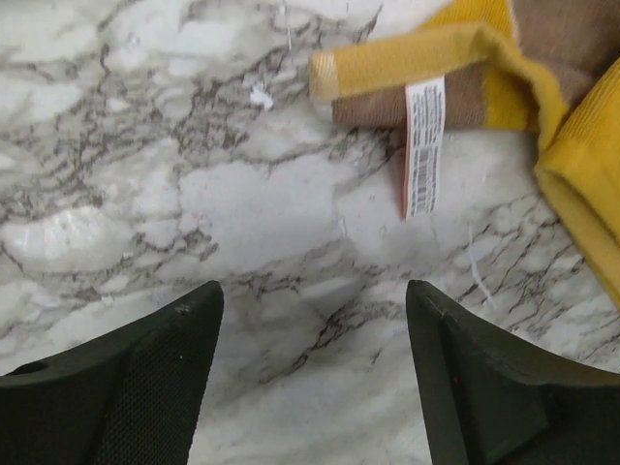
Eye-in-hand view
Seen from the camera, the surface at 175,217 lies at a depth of 15.4 cm.
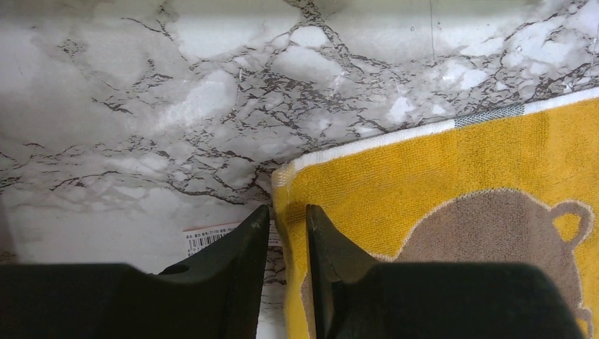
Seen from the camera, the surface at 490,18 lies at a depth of 16.6 cm.
